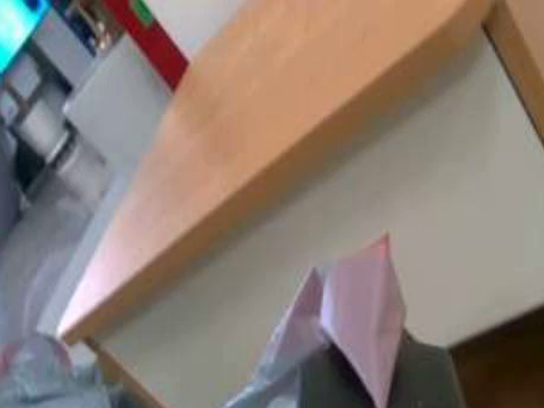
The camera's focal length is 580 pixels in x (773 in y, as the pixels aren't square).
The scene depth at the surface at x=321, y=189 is 13.9 inches.
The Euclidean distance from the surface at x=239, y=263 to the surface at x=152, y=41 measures 24.4 inches.
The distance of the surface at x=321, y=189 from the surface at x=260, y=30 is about 9.2 inches.
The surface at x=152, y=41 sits 37.8 inches from the camera.
